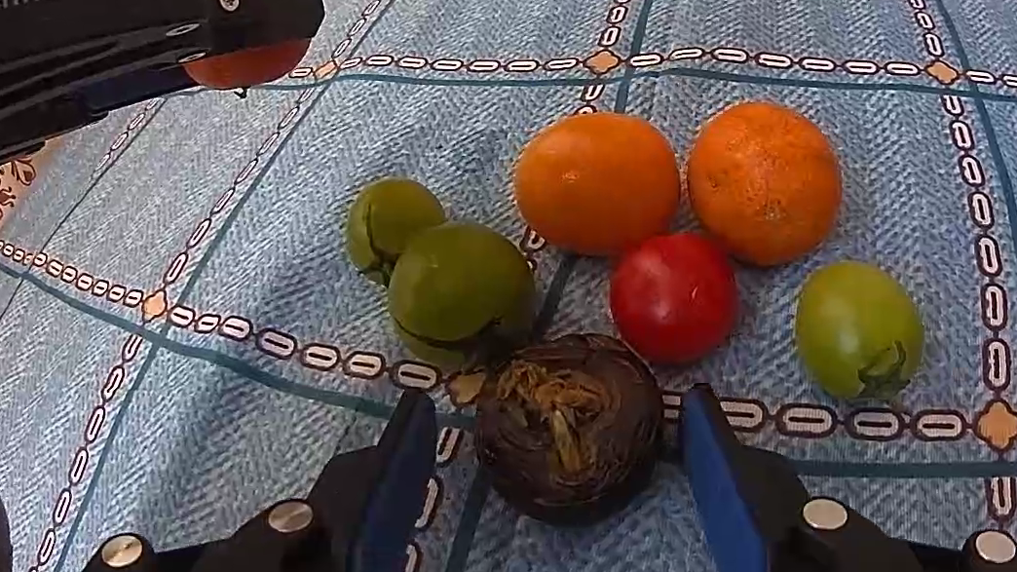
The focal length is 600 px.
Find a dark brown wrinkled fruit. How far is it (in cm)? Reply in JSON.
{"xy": [571, 428], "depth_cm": 10.9}
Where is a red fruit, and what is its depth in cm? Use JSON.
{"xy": [673, 298], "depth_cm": 12.5}
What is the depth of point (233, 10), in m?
0.11
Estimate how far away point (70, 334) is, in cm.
18.5
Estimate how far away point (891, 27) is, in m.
0.20
